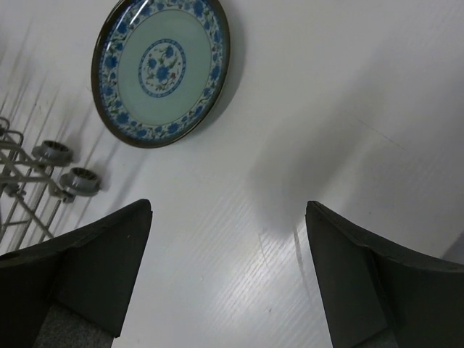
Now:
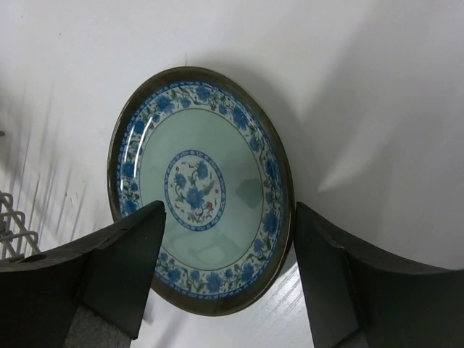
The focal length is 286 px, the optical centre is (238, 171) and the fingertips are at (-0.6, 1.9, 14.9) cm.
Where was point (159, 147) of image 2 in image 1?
[136, 42]
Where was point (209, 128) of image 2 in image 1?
[176, 22]
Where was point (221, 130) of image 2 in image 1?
[184, 21]
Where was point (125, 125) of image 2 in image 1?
[111, 25]
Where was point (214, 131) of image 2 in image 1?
[180, 23]
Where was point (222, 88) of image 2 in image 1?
out of view
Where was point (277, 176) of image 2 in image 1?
[220, 38]
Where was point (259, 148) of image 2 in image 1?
[210, 26]
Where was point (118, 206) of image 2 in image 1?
[97, 89]
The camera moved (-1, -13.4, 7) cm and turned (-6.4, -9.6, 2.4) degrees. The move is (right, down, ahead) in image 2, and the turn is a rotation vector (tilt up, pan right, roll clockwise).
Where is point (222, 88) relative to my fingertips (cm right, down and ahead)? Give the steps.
Same point in image 1: out of view, so can't triangulate
Depth ≈ 15.0 cm
Right of the camera = (x - centre x) × depth / focal length = (222 - 238) × 15.0 / 286 = -0.8 cm
Down from the camera = (y - centre y) × depth / focal length = (88 - 171) × 15.0 / 286 = -4.4 cm
From the fingertips = (right, down, depth) - fingertips = (-0.8, -4.4, 15.0) - (-0.6, 1.9, 14.9) = (-0.2, -6.3, 0.1) cm
Would the fingertips close on that exact spot? no
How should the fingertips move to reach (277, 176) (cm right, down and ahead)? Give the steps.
Same point in image 1: (220, 38)
Lens distortion: small
Without the rotation = (220, 38) rotated by (6.4, 9.6, -2.4) degrees = (262, -4)
Shift in y = -4 - 176 = -180 px
Pixels from centre = -4 - 171 = -175 px
Depth = (focal length × move down - pixels from centre × move ahead) / shift = (286 × (-13.4) - (-175) × 7) / (-180) = (-3832.4 - (-1225)) / (-180) = -2607.4 / (-180) = 14.5 cm
Right of the camera = (x - centre x) × depth / focal length = (277 - 238) × 14.5 / 286 = 2.0 cm
Down from the camera = (y - centre y) × depth / focal length = (176 - 171) × 14.5 / 286 = 0.3 cm
From the fingertips = (right, down, depth) - fingertips = (2.0, 0.3, 14.5) - (-0.6, 1.9, 14.9) = (2.6, -1.6, -0.4) cm
Would the fingertips close on that exact spot? maybe
